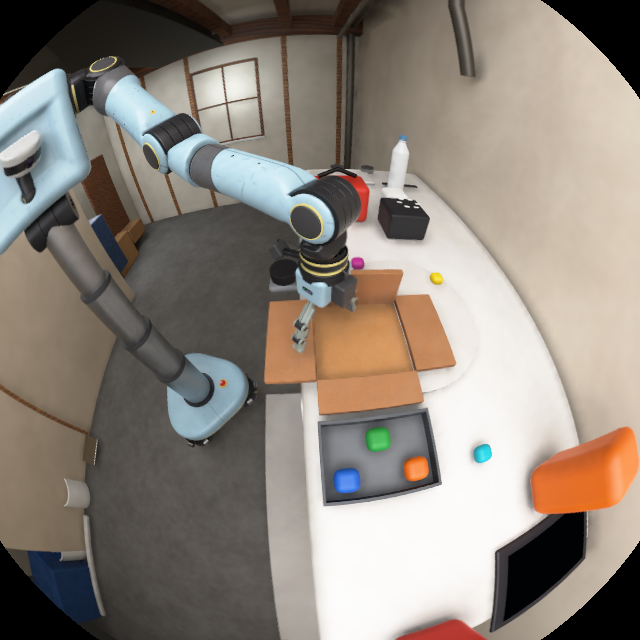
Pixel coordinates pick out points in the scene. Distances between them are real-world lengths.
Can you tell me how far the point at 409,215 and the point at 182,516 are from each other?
1796 millimetres

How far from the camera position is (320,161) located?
2.514 m

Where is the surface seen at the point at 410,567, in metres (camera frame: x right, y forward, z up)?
(0.143, 0.199, -0.390)

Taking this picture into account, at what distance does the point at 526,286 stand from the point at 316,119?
2.814 metres

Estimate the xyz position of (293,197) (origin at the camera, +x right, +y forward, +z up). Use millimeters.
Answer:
(-27, 216, 125)

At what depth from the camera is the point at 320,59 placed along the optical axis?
1.403 m

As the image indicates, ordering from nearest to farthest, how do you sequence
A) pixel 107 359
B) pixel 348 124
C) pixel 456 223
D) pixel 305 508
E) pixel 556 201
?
pixel 556 201 → pixel 456 223 → pixel 305 508 → pixel 107 359 → pixel 348 124

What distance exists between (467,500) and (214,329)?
1.733m

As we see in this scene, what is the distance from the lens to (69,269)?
33.6 cm

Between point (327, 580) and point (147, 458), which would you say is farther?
point (147, 458)

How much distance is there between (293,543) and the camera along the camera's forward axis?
30.73 inches

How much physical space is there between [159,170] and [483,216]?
0.948m

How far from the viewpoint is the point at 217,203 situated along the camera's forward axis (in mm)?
2839

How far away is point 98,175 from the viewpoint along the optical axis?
1.423 metres

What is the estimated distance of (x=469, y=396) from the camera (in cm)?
37.5

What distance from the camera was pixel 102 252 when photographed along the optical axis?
1.351 metres

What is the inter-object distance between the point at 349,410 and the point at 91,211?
3.491 m

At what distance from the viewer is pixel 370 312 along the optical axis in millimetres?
485

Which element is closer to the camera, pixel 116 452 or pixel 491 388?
pixel 491 388

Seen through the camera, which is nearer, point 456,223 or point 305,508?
point 456,223

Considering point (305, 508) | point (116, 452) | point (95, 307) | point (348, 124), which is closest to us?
point (95, 307)

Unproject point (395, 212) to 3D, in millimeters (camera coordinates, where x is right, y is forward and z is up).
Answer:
(216, 600, 308)

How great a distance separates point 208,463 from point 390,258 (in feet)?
4.523
